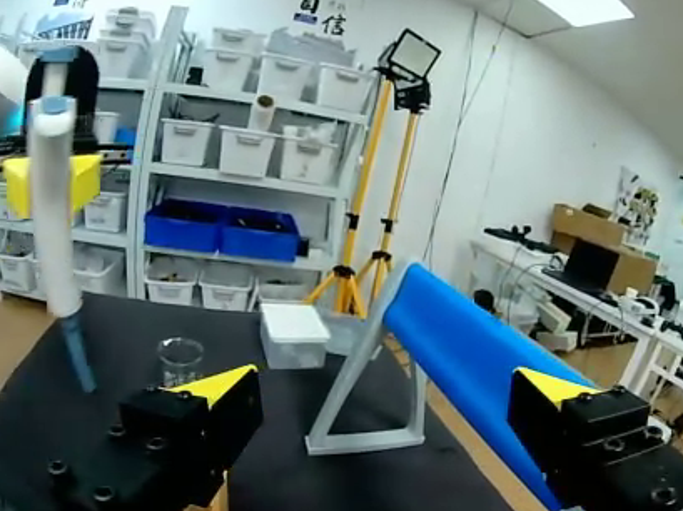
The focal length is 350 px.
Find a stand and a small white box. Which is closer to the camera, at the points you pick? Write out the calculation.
Stand: at (458, 353), depth ≈ 25.1 cm
Small white box: at (293, 333), depth ≈ 56.1 cm
Depths: 25.1 < 56.1
Closer: stand
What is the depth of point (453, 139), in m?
2.588
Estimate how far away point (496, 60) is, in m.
2.558
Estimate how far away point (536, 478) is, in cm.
15.3
